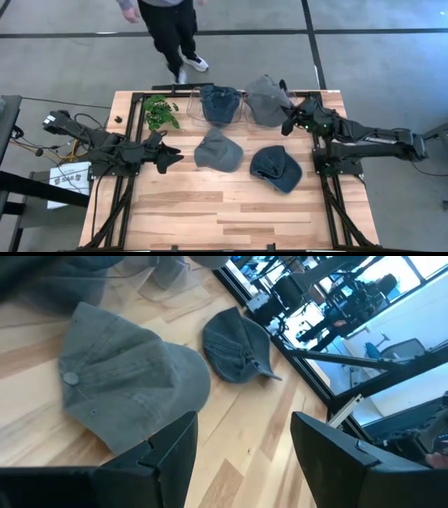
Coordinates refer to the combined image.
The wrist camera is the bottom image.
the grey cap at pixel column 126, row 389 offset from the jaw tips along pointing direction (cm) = 16.0
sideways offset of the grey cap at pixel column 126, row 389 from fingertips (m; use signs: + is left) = 0.132
